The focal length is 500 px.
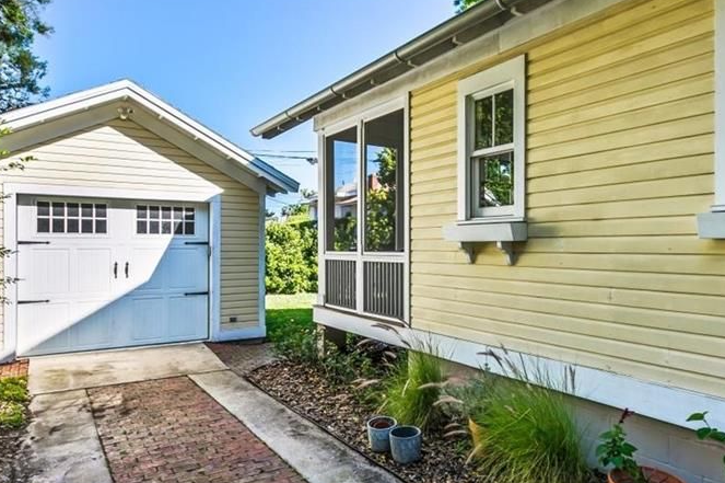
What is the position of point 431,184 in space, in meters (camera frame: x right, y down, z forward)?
(0.76, -0.62, 5.44)

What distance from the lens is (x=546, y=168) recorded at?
414 cm

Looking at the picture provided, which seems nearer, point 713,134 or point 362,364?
point 713,134

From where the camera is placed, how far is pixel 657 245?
3.32 metres

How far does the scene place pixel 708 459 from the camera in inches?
123

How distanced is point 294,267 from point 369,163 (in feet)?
34.5

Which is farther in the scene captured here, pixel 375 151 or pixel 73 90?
pixel 375 151

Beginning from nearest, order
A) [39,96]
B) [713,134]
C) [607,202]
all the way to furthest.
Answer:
1. [713,134]
2. [607,202]
3. [39,96]

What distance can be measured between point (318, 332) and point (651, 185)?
5329mm

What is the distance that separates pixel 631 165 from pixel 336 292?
460 cm

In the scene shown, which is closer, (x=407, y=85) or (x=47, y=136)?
(x=407, y=85)

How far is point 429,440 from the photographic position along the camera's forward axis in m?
4.39

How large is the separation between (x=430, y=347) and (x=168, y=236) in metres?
5.54

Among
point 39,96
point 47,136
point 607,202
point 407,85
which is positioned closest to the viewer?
point 607,202

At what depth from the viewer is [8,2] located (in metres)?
15.3

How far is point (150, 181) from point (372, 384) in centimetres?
550

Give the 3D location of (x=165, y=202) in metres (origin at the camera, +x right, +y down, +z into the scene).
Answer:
(-3.42, -0.67, 8.69)

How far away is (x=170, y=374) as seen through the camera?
22.8 feet

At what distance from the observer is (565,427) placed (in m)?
3.36

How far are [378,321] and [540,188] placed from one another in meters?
2.78

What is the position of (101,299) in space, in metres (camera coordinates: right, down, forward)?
(-4.27, 0.96, 8.16)

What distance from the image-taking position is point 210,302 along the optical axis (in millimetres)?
9048

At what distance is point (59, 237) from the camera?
7.88 metres
